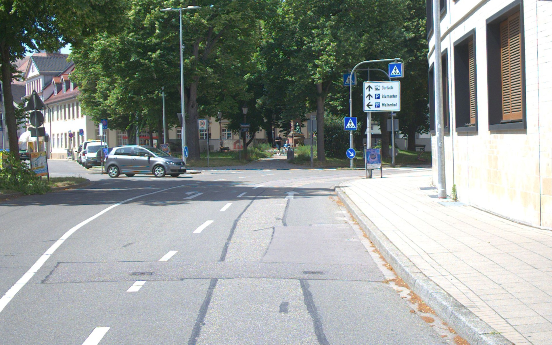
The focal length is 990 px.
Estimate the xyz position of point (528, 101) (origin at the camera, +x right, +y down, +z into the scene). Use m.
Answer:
(4.31, -1.13, 16.69)

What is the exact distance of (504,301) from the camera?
8.81 meters

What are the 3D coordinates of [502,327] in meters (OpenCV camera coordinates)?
(1.76, 1.22, 7.60)

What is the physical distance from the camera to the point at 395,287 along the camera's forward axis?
10808mm

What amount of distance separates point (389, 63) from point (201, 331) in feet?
187

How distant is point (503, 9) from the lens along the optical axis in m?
17.5

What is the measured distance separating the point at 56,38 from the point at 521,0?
99.1ft

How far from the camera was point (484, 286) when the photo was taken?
31.6 feet

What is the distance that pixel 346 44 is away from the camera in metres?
61.2

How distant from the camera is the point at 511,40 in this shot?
1812cm

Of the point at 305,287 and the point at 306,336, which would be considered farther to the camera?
the point at 305,287

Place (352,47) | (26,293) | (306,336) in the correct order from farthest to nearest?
(352,47) → (26,293) → (306,336)

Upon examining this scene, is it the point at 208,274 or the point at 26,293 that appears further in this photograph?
the point at 208,274

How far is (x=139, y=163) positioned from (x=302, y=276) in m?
37.6

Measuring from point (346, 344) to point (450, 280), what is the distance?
2.76m

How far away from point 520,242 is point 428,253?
1.31 m

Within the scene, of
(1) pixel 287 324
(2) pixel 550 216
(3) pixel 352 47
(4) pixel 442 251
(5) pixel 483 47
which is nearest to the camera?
(1) pixel 287 324

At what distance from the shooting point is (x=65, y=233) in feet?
57.0

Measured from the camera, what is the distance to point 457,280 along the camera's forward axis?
10096 mm

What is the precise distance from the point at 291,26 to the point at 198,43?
9172mm

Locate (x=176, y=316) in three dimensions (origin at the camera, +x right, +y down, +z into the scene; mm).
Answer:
(-881, 1321, 8869)

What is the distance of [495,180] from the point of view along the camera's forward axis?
18.6 m
